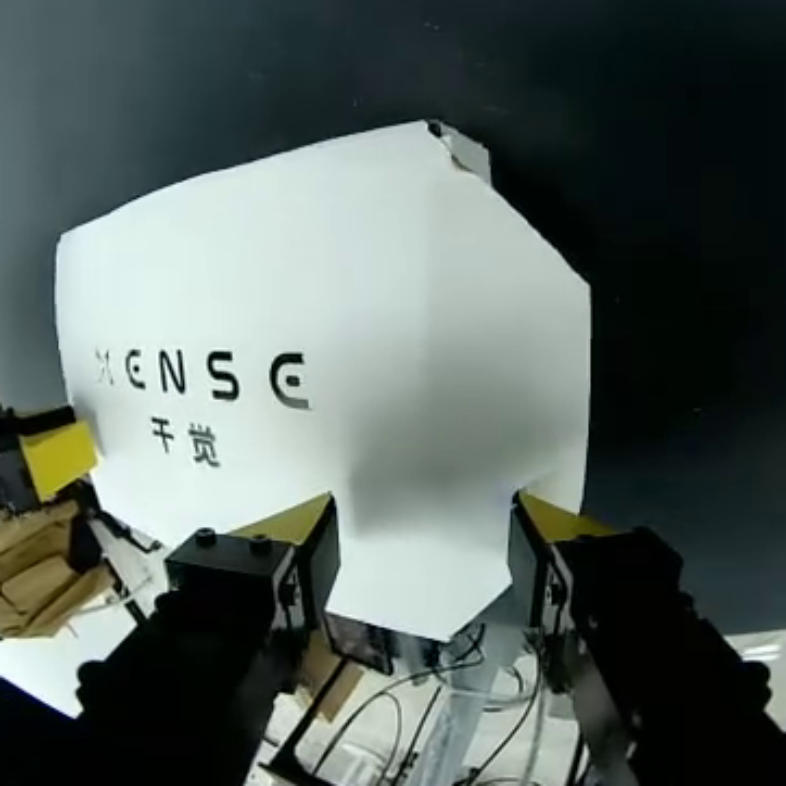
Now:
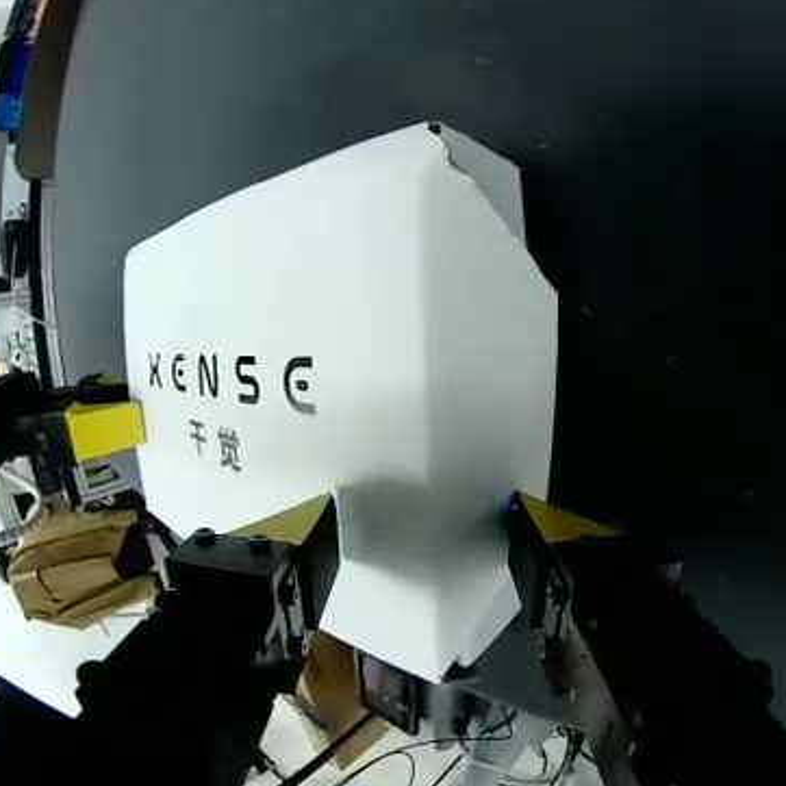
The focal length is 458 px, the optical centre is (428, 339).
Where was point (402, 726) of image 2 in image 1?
[377, 667]
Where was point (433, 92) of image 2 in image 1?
[399, 71]
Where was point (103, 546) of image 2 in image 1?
[53, 544]
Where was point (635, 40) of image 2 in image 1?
[603, 29]
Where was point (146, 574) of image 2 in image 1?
[99, 563]
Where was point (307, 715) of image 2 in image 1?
hidden
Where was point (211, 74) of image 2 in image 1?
[130, 49]
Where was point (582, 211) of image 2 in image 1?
[553, 190]
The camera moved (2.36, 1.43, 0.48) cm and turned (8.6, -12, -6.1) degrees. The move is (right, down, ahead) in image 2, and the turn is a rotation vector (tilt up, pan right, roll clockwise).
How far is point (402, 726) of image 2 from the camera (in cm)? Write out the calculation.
Same point in image 1: (377, 667)
Lens distortion: too large to triangulate
Estimated depth ≈ 84.6 cm
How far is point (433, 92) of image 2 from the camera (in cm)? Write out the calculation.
Same point in image 1: (399, 71)
Lens distortion: too large to triangulate
Estimated depth ≈ 13.1 cm
